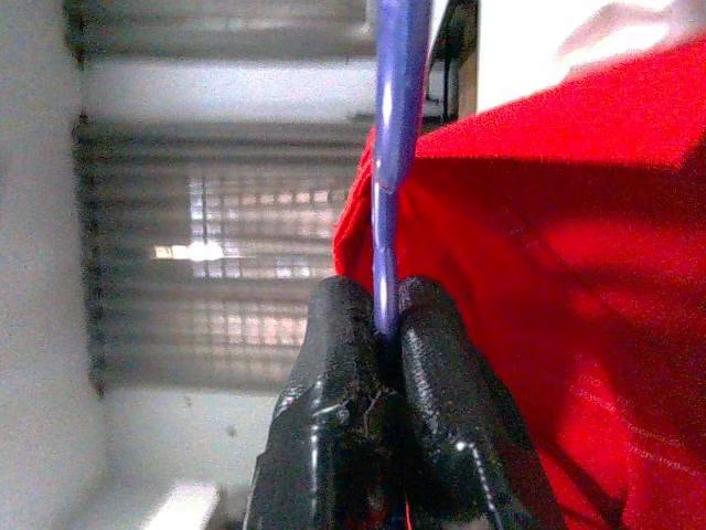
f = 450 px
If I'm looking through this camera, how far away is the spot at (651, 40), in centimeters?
~16.3 centimeters
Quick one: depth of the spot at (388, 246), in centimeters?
~7.5 centimeters
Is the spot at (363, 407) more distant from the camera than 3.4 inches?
nope
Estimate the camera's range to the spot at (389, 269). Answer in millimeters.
~75 millimeters
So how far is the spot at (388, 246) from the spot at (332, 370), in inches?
~0.9 inches
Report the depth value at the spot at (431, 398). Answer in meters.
~0.062 meters
